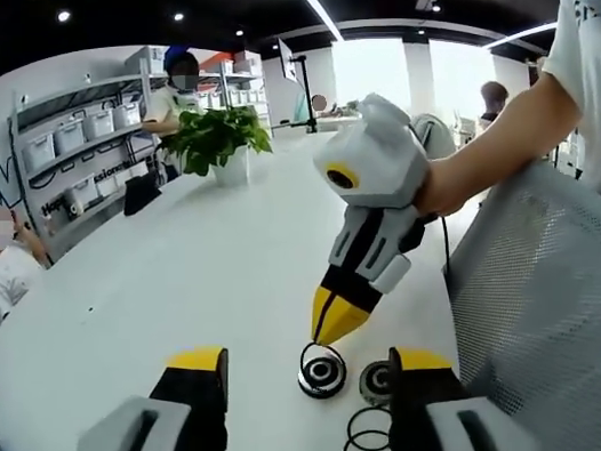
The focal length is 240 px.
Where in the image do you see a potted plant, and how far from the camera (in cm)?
(214,134), 72.4 cm

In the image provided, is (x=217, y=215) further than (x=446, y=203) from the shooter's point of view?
Yes

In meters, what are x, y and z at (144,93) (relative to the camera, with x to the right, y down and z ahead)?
(-1.629, -1.384, 1.832)

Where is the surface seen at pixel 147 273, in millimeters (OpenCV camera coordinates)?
(-309, 91, 410)

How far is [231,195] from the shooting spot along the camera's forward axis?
0.725 metres

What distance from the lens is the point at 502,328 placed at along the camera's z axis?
6.34 inches

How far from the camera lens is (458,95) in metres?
4.012

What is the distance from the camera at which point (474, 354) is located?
179 millimetres

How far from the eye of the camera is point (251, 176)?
0.897 meters

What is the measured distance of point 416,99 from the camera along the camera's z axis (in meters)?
4.470

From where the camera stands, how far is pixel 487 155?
18.5 centimetres

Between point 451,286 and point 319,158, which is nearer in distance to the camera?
point 319,158

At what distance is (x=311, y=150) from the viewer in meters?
1.171

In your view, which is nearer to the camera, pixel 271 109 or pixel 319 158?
pixel 319 158

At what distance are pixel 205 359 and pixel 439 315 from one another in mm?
251

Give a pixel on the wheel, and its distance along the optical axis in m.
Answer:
(322, 377), 0.180 m

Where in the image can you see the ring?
[309,357]

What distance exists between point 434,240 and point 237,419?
379 millimetres

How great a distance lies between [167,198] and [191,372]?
3.182ft

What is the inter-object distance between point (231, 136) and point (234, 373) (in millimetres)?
710
